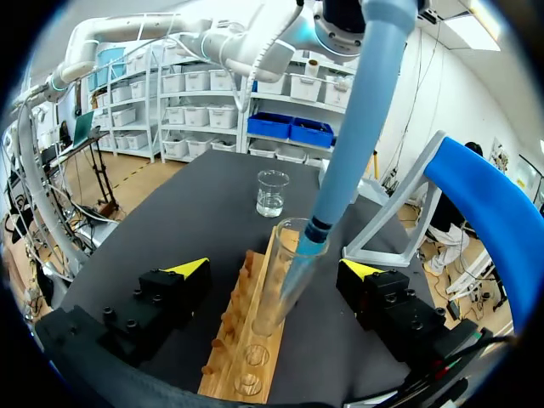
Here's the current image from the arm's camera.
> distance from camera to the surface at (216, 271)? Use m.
0.26 meters
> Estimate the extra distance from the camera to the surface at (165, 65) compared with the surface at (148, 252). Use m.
1.12 meters
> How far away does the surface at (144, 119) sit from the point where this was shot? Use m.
2.24 meters
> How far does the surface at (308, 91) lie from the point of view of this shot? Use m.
1.37 meters
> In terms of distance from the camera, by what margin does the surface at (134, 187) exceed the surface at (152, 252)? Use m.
1.34 meters
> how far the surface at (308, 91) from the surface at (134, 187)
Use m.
2.09 meters
